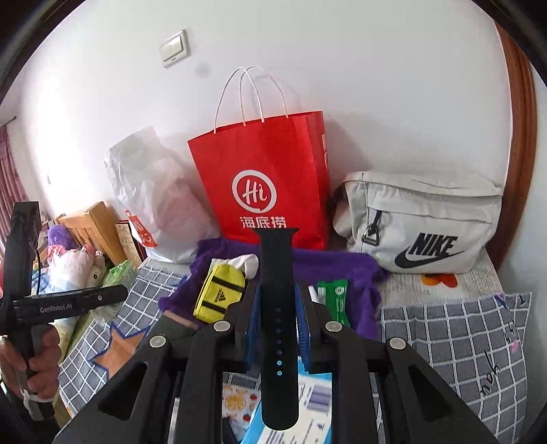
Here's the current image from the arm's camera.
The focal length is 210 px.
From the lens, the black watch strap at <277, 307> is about 11 cm away.
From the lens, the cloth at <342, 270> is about 37 cm away.
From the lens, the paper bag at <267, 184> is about 35 cm away.
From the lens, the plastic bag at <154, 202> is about 36 cm away.
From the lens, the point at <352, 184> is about 33 cm away.
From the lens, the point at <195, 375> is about 5 cm away.
